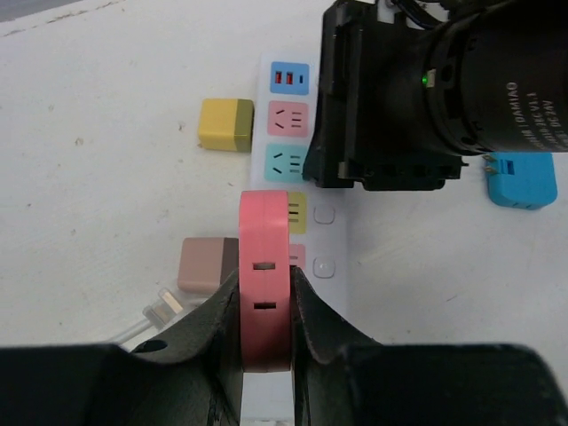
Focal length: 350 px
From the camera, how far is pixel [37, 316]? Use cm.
25.8
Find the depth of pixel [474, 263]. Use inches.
11.7
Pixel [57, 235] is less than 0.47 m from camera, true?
yes
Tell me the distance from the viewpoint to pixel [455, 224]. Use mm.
306
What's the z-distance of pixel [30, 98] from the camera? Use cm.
31.5
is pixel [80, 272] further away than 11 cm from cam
yes
